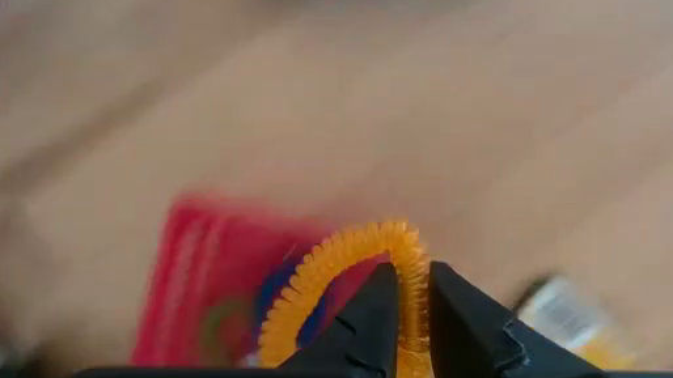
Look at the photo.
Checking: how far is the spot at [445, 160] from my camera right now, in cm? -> 23.8 centimeters.
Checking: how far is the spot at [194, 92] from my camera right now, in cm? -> 24.2 centimeters.
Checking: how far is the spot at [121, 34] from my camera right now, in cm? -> 24.2 centimeters.
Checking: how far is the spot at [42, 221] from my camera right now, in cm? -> 25.0 centimeters.
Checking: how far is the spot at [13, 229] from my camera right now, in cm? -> 25.1 centimeters.
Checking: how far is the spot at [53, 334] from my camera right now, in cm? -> 25.4 centimeters.
